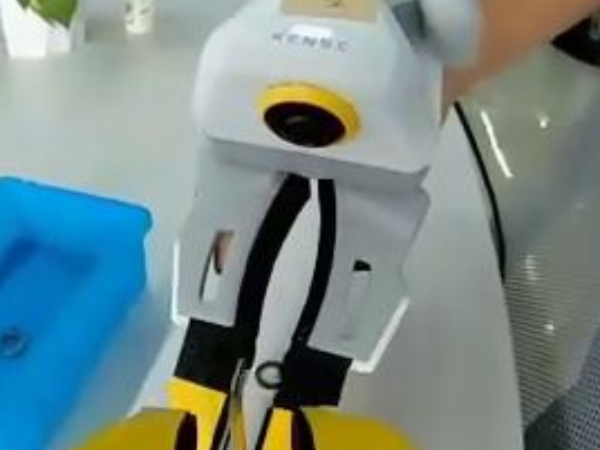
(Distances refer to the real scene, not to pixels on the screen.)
The straight-line distance between pixel (569, 218) and pixel (106, 446) is 33.8 cm.
Seen from the camera, pixel (106, 446) lies at a depth of 8.5 cm.
The camera sees pixel (278, 198) at a depth of 17.1 cm.
